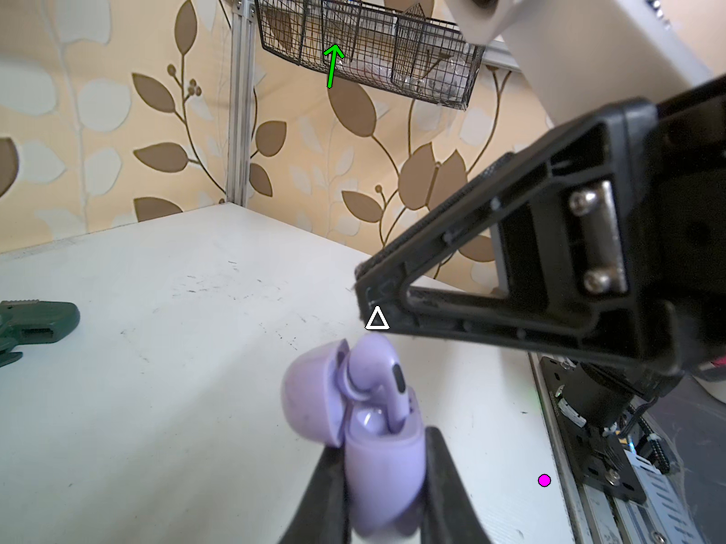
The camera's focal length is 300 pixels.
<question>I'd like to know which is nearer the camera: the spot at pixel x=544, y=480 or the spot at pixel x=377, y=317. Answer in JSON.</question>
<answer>{"value": "spot at pixel x=377, y=317"}</answer>
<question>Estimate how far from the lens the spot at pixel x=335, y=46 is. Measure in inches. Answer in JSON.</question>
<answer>{"value_in": 22.7}</answer>
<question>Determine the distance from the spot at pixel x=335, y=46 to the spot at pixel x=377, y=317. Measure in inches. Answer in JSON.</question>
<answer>{"value_in": 25.1}</answer>
